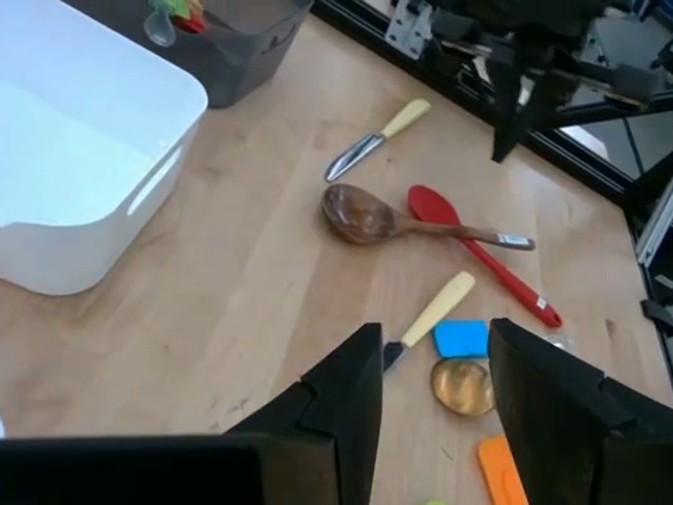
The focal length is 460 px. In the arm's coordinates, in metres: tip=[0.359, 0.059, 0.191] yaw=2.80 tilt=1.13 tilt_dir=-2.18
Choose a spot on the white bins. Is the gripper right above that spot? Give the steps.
White bins: pixel (56, 133)
Spot straight below the gripper: below the picture
Gap right in the picture ~ -0.168 m
Gap up in the picture ~ 0.204 m
Picture right, in the arm's axes = (cos(yaw), sin(yaw)) = (cos(2.80), sin(2.80)) = (-0.942, 0.335)
Picture up, in the arm's axes = (-sin(yaw), cos(yaw)) = (-0.335, -0.942)
Move = gap right * picture right + gap up * picture up = -0.168 * (-0.942, 0.335) + 0.204 * (-0.335, -0.942) = (0.090, -0.248) m
New position = tip + move = (0.359, 0.059) + (0.090, -0.248) = (0.449, -0.189) m
Distance to move = sqrt(0.090**2 + (-0.248)**2) = 0.264 m
Lined up (within 0.02 m)? 0.264 >= 0.02, so no
